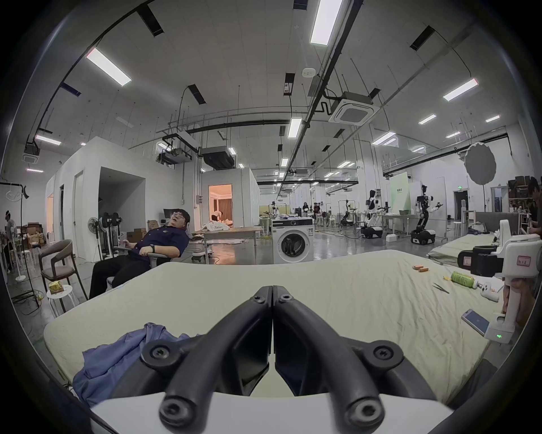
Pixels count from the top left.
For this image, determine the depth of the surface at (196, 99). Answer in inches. About 178.5 in
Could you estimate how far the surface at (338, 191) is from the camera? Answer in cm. About 845.1 cm
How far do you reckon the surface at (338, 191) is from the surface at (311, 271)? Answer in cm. About 846.9 cm
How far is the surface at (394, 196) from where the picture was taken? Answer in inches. About 185.3 in
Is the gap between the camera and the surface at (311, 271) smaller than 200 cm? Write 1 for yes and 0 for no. 1
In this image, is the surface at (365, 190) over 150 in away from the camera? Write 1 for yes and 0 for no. 1
